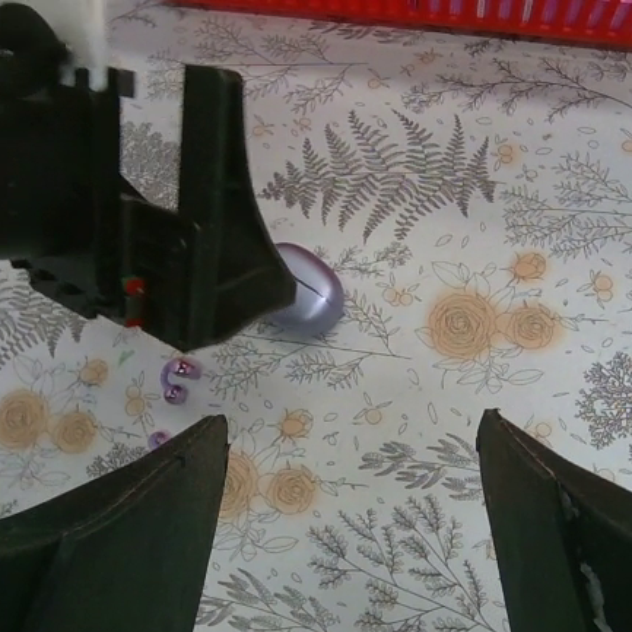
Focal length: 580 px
Distance of the purple earbud at (187, 368) from the gripper fingertips (cm)? Tell me briefly.
=> 22.9 centimetres away.
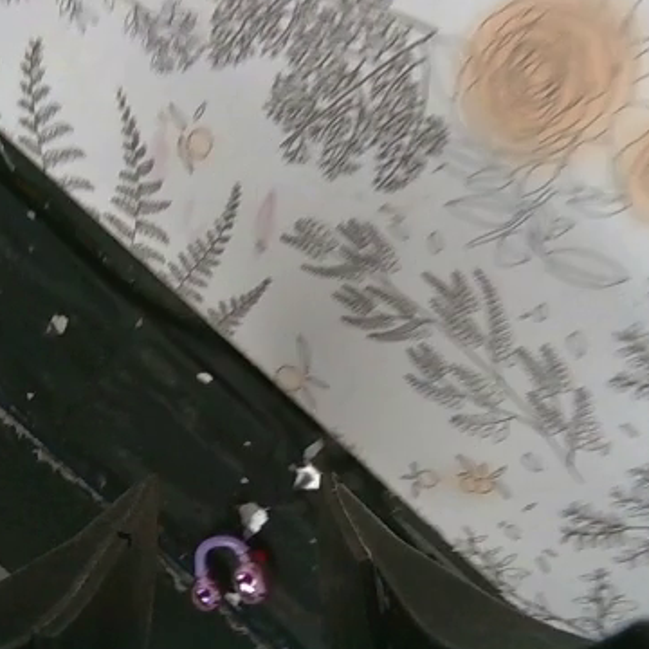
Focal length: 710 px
Distance of the glossy purple earbud at (249, 581) from the gripper fingertips (cm)? Tell me briefly.
=> 10.0 centimetres away.
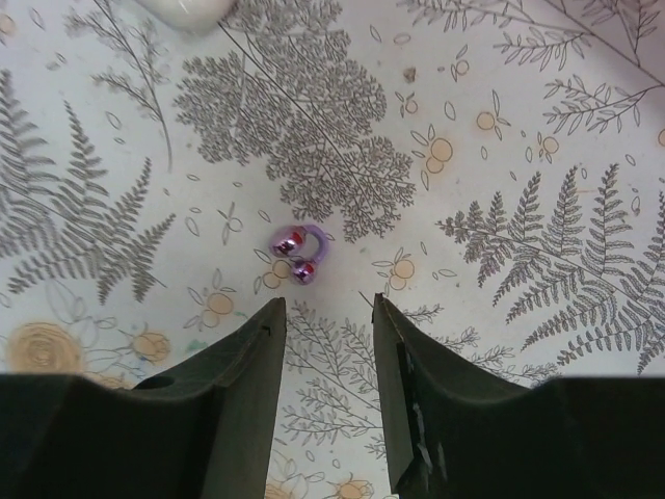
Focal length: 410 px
Distance of the earbud at (287, 241) from the gripper fingertips (cm)? Tell me briefly.
=> 5.8 centimetres away.
